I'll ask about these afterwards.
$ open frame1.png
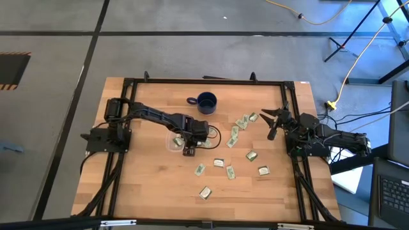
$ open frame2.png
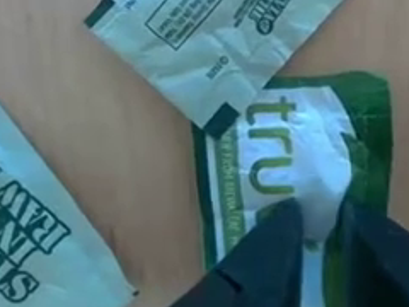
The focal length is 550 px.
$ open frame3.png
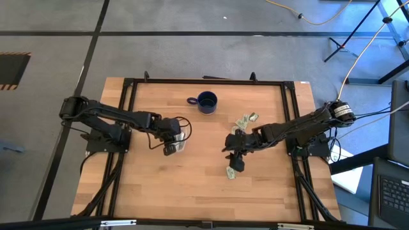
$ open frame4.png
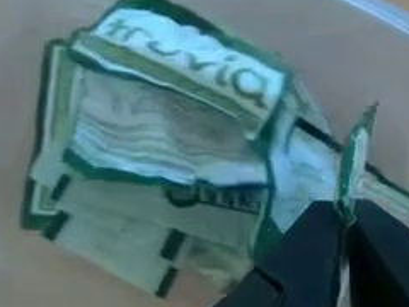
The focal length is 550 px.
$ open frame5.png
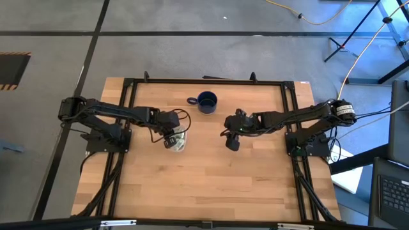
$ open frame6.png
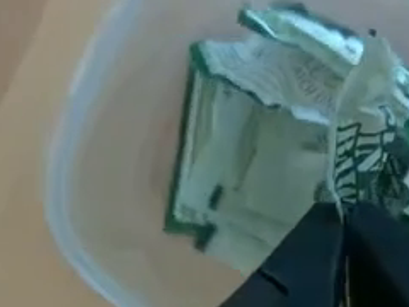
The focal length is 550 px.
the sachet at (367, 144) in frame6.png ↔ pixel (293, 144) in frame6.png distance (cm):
2.1
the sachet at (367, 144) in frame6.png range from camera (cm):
12.9
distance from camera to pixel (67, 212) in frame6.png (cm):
16.2
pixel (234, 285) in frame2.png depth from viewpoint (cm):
7.1
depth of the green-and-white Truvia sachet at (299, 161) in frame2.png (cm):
10.4
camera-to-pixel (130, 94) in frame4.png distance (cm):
13.6
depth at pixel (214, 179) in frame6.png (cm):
15.3
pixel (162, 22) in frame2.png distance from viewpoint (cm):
10.6
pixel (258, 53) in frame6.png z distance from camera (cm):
14.7
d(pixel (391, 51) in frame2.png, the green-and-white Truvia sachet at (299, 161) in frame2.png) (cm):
2.7
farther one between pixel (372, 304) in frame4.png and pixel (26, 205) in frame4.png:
pixel (26, 205) in frame4.png
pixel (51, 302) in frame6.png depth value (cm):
16.2
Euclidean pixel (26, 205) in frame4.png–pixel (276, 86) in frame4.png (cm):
7.3
